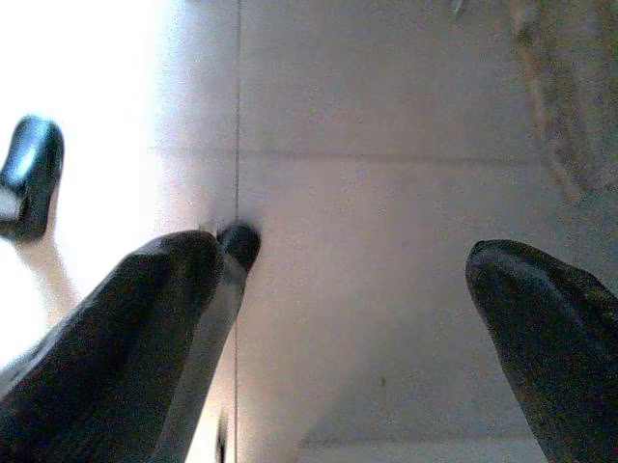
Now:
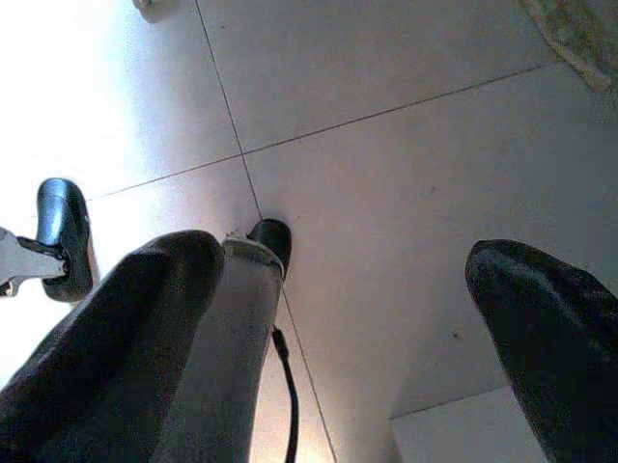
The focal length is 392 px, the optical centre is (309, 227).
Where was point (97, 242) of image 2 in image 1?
[63, 192]
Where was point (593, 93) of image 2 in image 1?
[564, 201]
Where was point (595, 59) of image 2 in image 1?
[573, 172]
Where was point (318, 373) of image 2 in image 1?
[244, 383]
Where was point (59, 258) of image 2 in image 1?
[19, 197]
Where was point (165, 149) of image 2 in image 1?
[163, 123]
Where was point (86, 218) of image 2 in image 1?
[60, 167]
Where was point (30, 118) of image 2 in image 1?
[32, 47]
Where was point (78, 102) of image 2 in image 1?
[89, 49]
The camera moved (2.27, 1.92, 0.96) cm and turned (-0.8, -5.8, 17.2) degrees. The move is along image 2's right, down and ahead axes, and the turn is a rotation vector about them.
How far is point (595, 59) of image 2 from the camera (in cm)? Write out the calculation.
Match in image 1: (573, 172)
Lens distortion: small
Without the rotation = (573, 172) rotated by (0.8, 5.8, -17.2) degrees = (603, 74)
Shift in y = 74 - 59 = 15 px
Pixels from centre = 74 - 227 = -153 px
Depth = (focal length * move down - pixels from centre * move ahead) / shift = (392 * 1.92 - (-153) * 0.96) / 15 = (752.64 - (-146.88)) / 15 = 899.52 / 15 = 60.0 cm
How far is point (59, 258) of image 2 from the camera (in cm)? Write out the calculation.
Match in image 1: (19, 197)
Lens distortion: small
Without the rotation = (19, 197) rotated by (0.8, 5.8, -17.2) degrees = (79, 269)
Shift in x = 79 - 59 = 20 px
Pixels from centre = 79 - 309 = -230 px
Depth = (focal length * move right - pixels from centre * move ahead) / shift = (392 * 2.27 - (-230) * 0.96) / 20 = (889.84 - (-220.8)) / 20 = 1110.64 / 20 = 55.5 cm
